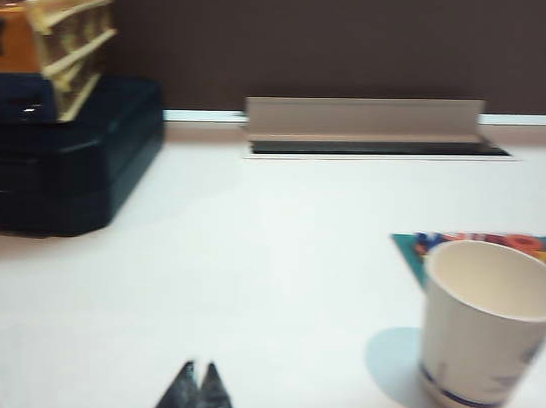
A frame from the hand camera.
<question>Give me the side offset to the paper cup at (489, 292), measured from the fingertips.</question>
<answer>16.2 cm to the right</answer>
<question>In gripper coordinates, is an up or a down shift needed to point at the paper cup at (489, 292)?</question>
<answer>down</answer>
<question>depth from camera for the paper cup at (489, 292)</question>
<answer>28.6 cm</answer>
